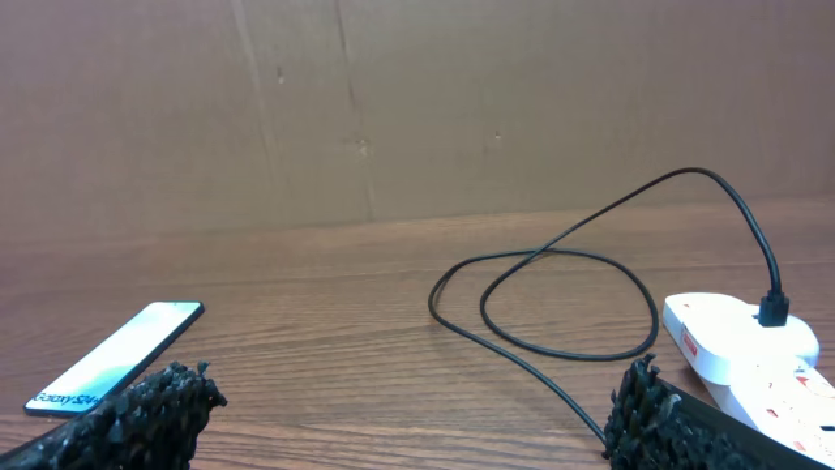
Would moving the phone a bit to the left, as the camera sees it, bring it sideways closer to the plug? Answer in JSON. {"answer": "no"}
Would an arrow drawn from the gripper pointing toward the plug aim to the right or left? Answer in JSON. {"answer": "right"}
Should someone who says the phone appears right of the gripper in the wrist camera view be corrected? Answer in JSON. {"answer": "yes"}
